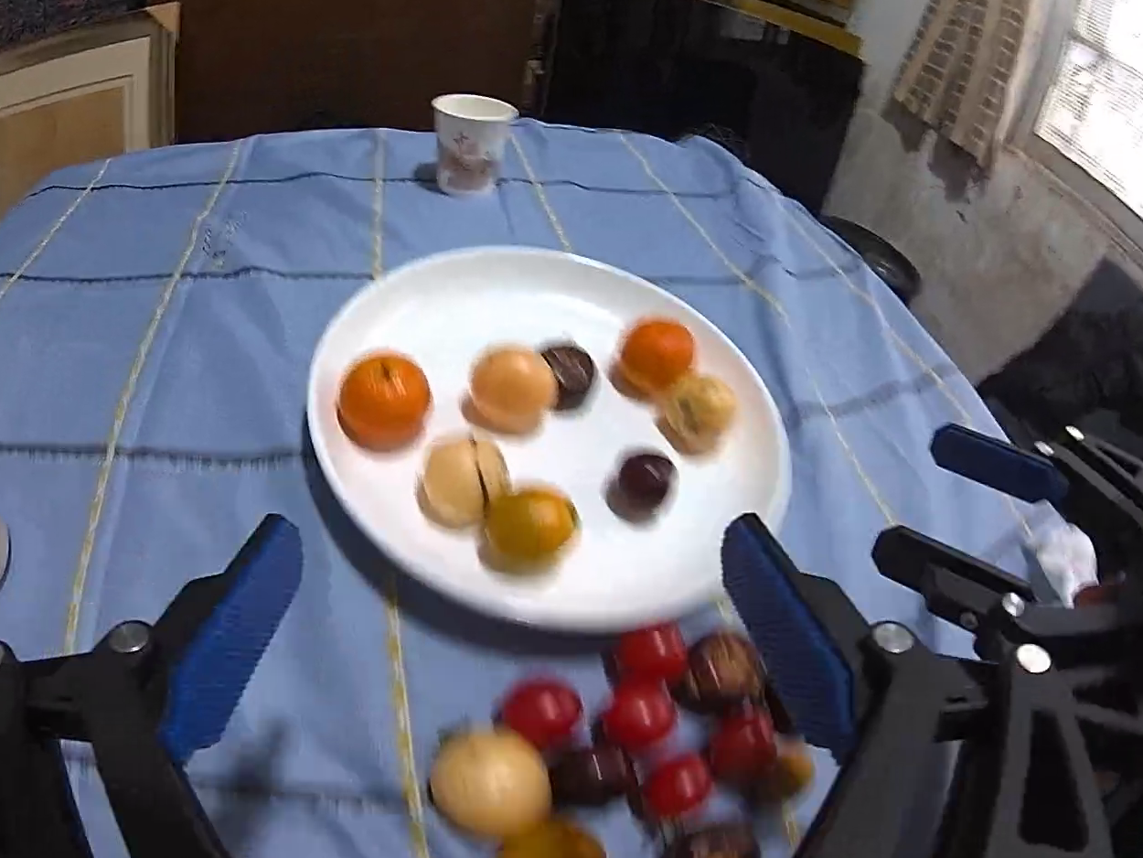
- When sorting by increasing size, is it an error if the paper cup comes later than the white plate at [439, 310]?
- yes
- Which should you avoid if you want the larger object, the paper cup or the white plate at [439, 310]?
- the paper cup
